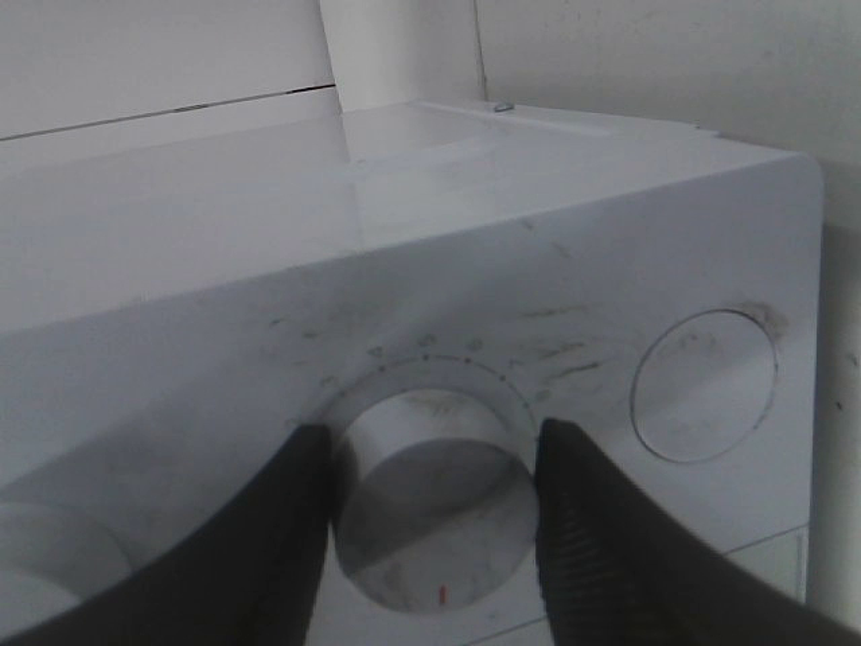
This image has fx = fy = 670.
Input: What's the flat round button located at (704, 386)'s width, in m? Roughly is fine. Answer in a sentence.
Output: The width of the flat round button located at (704, 386) is 0.03 m.
